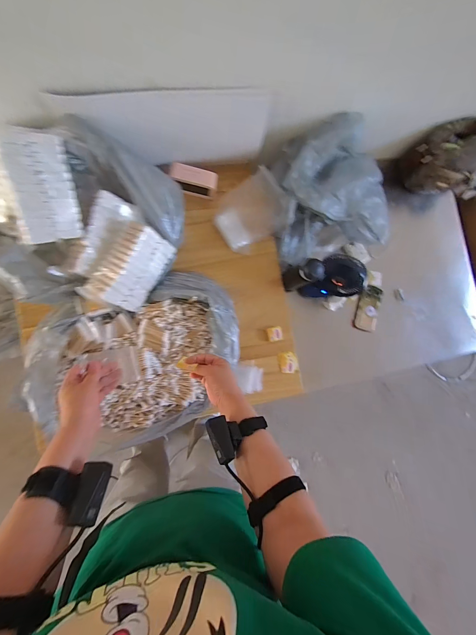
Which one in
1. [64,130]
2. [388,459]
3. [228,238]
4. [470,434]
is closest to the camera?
[64,130]

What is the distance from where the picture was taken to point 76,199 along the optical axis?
60.7cm

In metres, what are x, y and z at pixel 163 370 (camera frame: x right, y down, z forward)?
(-0.196, 0.140, 0.721)

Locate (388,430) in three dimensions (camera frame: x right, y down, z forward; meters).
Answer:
(0.847, 0.634, 1.539)

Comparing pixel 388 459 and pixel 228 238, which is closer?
pixel 228 238

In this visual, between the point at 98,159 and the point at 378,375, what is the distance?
1.596 metres

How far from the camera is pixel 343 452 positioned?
1456 mm

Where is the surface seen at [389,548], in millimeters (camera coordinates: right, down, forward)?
(787, 1202, 1425)

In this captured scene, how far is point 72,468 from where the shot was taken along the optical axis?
0.375m

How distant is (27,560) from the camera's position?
0.298m

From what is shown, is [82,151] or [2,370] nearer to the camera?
[82,151]

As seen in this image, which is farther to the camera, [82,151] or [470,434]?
[470,434]

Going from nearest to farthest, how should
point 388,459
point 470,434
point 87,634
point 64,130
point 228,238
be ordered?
point 87,634, point 64,130, point 228,238, point 388,459, point 470,434

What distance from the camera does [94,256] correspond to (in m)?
0.652

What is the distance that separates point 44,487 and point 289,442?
1242 mm

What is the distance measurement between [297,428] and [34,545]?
126.0 centimetres

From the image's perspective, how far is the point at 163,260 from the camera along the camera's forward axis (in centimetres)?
71.5

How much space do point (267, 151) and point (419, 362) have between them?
52.74 inches

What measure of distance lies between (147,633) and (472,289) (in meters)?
1.433

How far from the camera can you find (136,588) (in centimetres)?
26.9

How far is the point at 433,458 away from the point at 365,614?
219.3 centimetres

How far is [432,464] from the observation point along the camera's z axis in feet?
6.638

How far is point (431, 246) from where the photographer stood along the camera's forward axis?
1.280 m
